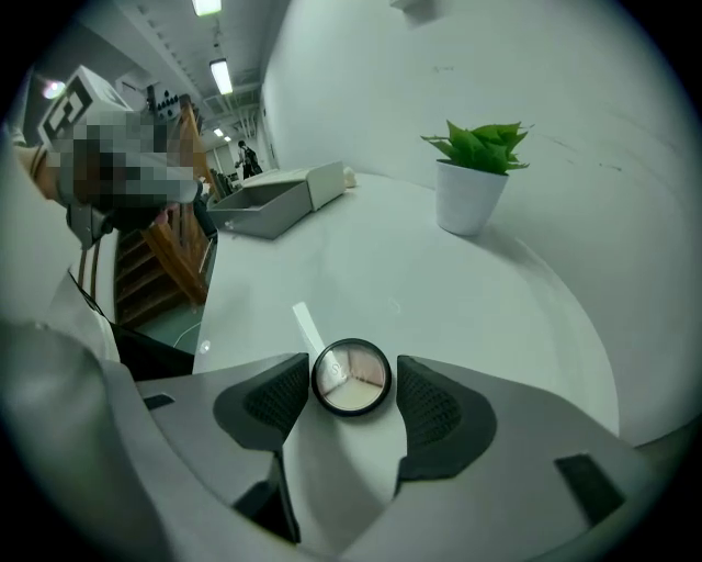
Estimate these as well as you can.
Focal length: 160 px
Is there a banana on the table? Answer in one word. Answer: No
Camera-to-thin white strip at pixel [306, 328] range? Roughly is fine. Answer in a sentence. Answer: The thin white strip at pixel [306, 328] has a depth from the camera of 142 mm.
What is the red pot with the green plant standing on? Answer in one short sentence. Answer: The pot is white, not red, and it stands on the white table.
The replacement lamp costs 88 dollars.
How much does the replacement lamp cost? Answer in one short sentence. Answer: The replacement lamp costs 88 dollars.
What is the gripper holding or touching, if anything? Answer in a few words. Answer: A round makeup compact
